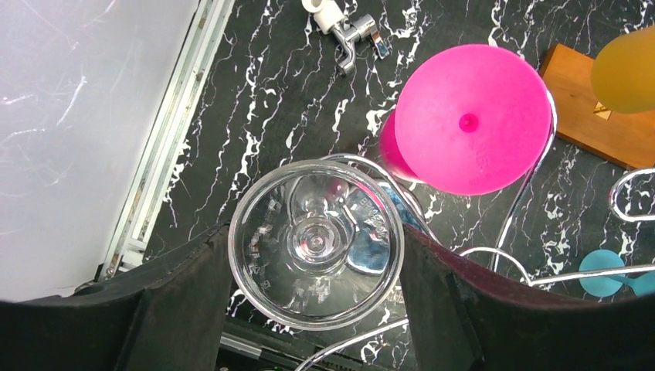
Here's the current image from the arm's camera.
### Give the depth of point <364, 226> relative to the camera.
about 137 millimetres

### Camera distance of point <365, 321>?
about 514 millimetres

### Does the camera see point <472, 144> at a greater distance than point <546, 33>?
nope

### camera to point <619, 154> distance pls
about 500 millimetres

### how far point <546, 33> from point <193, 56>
about 550 millimetres

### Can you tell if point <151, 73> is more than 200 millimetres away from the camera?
yep

